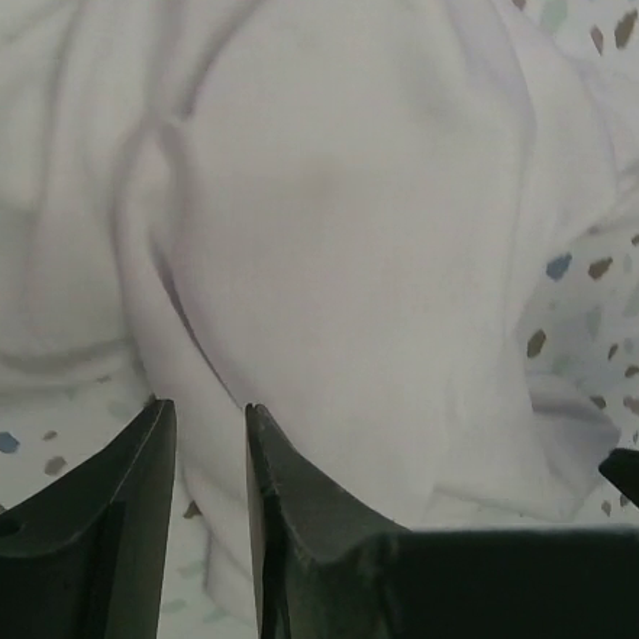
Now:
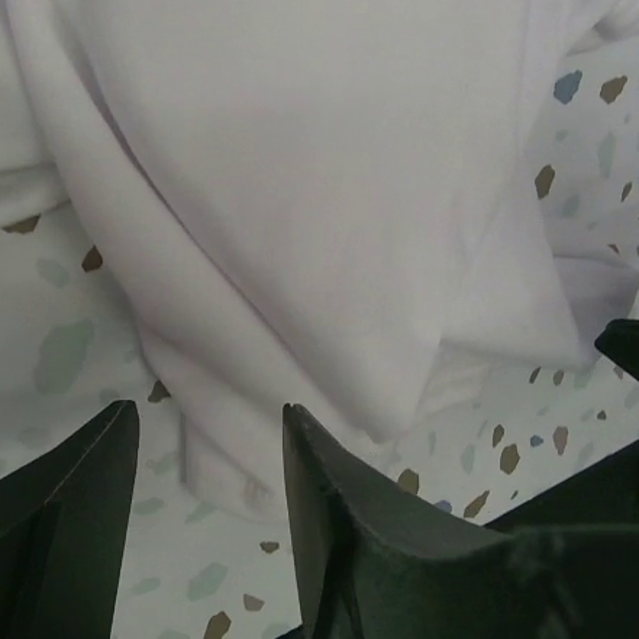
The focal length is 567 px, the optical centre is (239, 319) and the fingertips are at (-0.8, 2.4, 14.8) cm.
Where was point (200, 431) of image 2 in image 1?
[222, 544]
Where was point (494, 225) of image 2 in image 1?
[482, 397]
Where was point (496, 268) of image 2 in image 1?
[483, 431]
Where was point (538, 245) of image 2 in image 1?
[522, 411]
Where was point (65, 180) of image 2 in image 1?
[140, 347]
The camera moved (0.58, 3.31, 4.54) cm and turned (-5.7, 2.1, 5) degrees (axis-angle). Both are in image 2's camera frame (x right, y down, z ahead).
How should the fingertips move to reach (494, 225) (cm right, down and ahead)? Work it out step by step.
Match in image 1: (482, 397)
Lens distortion: small
Corrected for the turn = (482, 397) rotated by (5.7, -2.1, -5) degrees = (460, 319)
Disparity in y = 319 - 225 = 94 px
Pixels from centre = 319 - 319 = 0 px
Depth = (focal length × move down - pixels from centre × move ahead) / disparity = (567 × 3.31 - 0 × 4.54) / 94 = (1876.77 - 0) / 94 = 1876.77 / 94 = 20.0 cm
Right of the camera = (x - centre x) × depth / focal length = (494 - 239) × 20.0 / 567 = 9.0 cm
Down from the camera = (y - centre y) × depth / focal length = (225 - 319) × 20.0 / 567 = -3.3 cm
Offset = (right, down, depth) - fingertips = (9.0, -3.3, 20.0) - (-0.8, 2.4, 14.8) = (9.8, -5.7, 5.2) cm
Between the fingers? no
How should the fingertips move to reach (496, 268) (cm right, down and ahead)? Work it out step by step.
Match in image 1: (483, 431)
Lens distortion: small
Corrected for the turn = (483, 431) rotated by (5.7, -2.1, -5) degrees = (462, 352)
Disparity in y = 352 - 268 = 84 px
Pixels from centre = 352 - 319 = 33 px
Depth = (focal length × move down - pixels from centre × move ahead) / disparity = (567 × 3.31 - 33 × 4.54) / 84 = (1876.77 - 149.82) / 84 = 1726.95 / 84 = 20.6 cm
Right of the camera = (x - centre x) × depth / focal length = (496 - 239) × 20.6 / 567 = 9.3 cm
Down from the camera = (y - centre y) × depth / focal length = (268 - 319) × 20.6 / 567 = -1.9 cm
Offset = (right, down, depth) - fingertips = (9.3, -1.9, 20.6) - (-0.8, 2.4, 14.8) = (10.1, -4.3, 5.8) cm
Between the fingers? no
